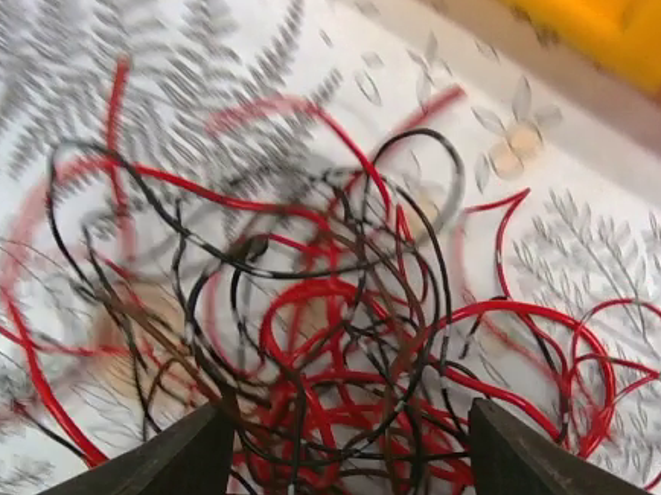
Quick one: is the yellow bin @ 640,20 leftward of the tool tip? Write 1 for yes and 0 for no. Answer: 0
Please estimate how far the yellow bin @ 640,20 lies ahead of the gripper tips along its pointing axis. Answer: I'd say 5.6 centimeters.
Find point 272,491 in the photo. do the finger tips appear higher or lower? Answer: In the photo, the finger tips appear higher than point 272,491.
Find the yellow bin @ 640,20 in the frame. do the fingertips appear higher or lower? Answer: The fingertips are lower in the frame.
